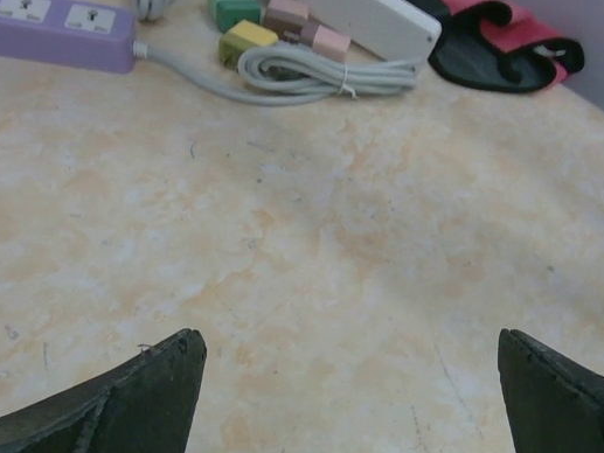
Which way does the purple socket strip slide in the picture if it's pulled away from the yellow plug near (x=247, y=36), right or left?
Left.
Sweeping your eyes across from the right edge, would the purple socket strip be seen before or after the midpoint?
After.
